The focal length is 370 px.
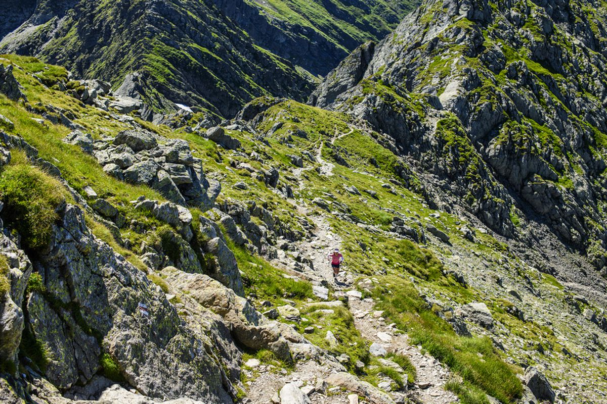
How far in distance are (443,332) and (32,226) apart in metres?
17.1

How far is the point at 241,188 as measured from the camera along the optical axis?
32.1 m

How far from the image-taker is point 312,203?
140ft

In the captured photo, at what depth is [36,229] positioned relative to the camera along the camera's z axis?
702 centimetres

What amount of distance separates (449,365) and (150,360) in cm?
1096

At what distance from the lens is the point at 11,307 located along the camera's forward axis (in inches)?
210

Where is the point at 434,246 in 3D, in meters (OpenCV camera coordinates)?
(16.70, 5.63, 47.19)

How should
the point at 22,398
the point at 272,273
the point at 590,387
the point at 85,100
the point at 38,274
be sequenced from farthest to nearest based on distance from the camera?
the point at 85,100 → the point at 590,387 → the point at 272,273 → the point at 38,274 → the point at 22,398

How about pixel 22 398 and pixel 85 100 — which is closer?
pixel 22 398

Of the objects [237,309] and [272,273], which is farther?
[272,273]

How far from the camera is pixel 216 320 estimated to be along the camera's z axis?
1065cm

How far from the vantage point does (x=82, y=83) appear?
40750mm

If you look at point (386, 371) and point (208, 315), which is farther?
point (386, 371)

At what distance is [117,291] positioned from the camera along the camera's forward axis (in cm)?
800

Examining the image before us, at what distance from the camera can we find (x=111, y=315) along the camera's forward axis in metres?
7.70

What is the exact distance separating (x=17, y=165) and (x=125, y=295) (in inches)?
138

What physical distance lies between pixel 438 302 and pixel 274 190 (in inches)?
815

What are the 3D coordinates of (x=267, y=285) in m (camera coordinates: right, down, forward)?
(-1.63, 3.80, 16.95)

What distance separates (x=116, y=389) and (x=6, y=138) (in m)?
7.24

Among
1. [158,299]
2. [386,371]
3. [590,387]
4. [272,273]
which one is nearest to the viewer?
[158,299]

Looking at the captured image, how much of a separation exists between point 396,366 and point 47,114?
23.7 m

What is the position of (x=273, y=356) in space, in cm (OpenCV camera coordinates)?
(-86, 445, 1063)

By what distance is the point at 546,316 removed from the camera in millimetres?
38000
